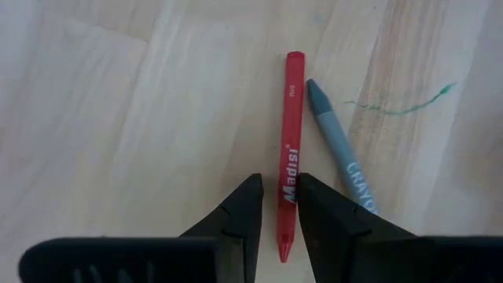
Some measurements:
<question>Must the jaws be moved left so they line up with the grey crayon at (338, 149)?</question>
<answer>No</answer>
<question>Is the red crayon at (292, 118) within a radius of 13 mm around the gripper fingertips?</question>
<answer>No</answer>
